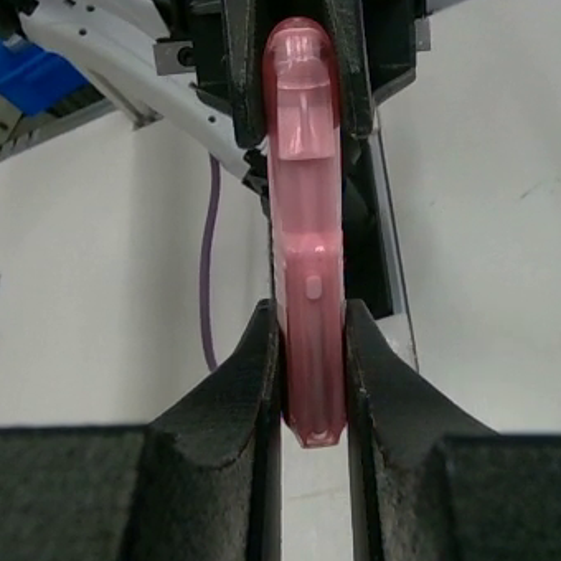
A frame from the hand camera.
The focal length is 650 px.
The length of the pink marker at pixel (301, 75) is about 8 cm.
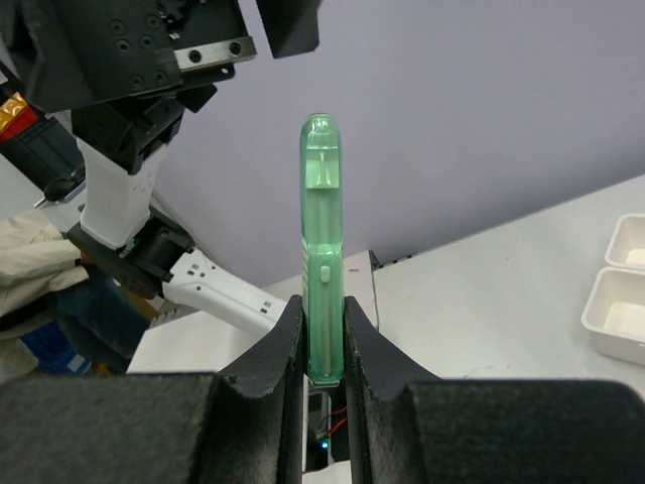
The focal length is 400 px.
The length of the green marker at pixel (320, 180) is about 8 cm.
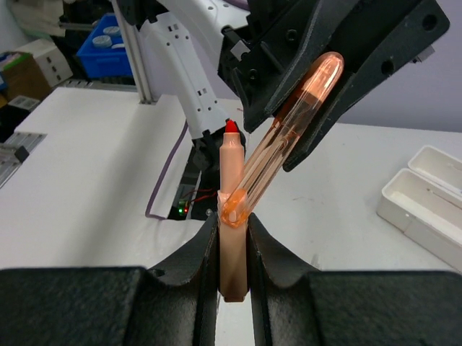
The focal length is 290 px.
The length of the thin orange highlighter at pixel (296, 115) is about 9 cm.
